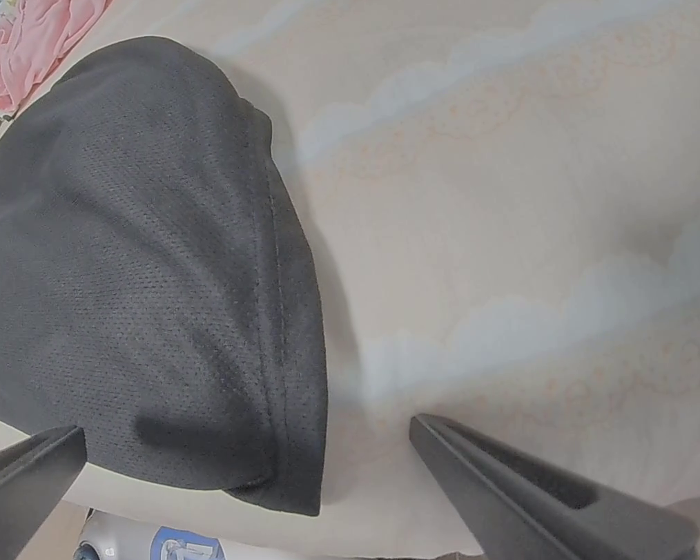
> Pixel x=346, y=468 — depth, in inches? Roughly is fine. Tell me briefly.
The z-distance from the camera to pixel x=346, y=468 is 4 in.
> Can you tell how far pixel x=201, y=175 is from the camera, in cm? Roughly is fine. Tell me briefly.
Looking through the camera, pixel x=201, y=175 is about 10 cm away.
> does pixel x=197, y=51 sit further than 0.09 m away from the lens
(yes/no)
Yes.
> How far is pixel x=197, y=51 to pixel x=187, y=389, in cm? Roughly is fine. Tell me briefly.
Pixel x=187, y=389 lies at a distance from pixel x=197, y=51 of about 17 cm.
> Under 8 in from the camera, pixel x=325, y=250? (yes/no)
Yes.
